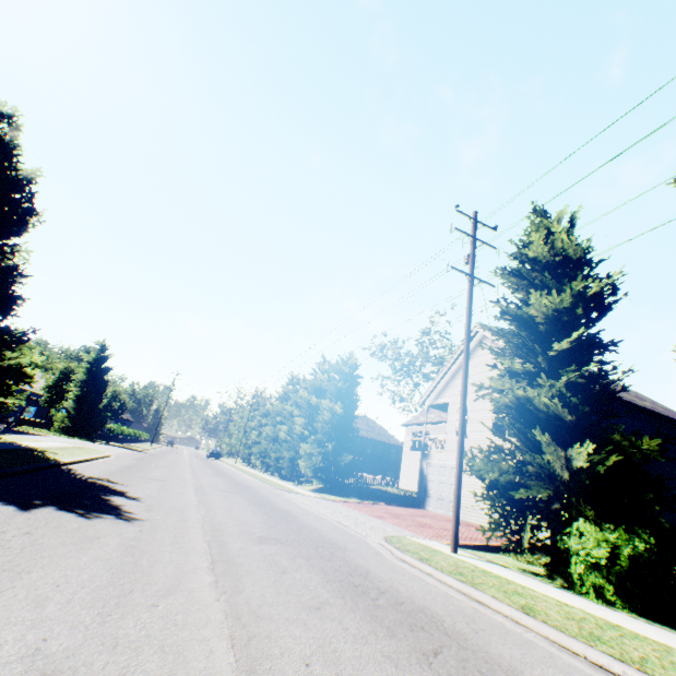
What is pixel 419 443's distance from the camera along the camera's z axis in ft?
115

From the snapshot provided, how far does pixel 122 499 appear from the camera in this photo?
8.06 m

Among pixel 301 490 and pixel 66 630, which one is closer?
pixel 66 630

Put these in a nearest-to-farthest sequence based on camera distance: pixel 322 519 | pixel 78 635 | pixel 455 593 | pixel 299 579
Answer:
pixel 78 635, pixel 299 579, pixel 455 593, pixel 322 519

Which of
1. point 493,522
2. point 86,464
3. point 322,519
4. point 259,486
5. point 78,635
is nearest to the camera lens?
point 78,635

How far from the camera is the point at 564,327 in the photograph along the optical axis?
434 inches

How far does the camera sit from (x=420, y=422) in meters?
32.9

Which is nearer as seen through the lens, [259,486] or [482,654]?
[482,654]

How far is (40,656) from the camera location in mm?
2269

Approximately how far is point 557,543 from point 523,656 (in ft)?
18.5

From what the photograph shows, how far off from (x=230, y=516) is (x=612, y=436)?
32.6 feet

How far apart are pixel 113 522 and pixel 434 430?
2852 cm

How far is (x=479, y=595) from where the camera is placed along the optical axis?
5.83m

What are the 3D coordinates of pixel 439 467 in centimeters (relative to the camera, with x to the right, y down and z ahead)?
(632, 814, 2170)

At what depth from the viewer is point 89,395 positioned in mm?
34840

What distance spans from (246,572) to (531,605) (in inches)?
186

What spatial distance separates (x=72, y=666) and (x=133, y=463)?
61.8 feet

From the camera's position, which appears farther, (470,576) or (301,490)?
(301,490)

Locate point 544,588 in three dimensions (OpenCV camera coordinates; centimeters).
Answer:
(441, 536, 745)

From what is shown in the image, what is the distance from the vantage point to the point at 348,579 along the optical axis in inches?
216

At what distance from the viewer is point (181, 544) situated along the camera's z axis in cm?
547

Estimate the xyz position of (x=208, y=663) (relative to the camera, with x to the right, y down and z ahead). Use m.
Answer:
(-0.97, 2.44, 2.57)

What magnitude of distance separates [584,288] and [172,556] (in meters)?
13.0
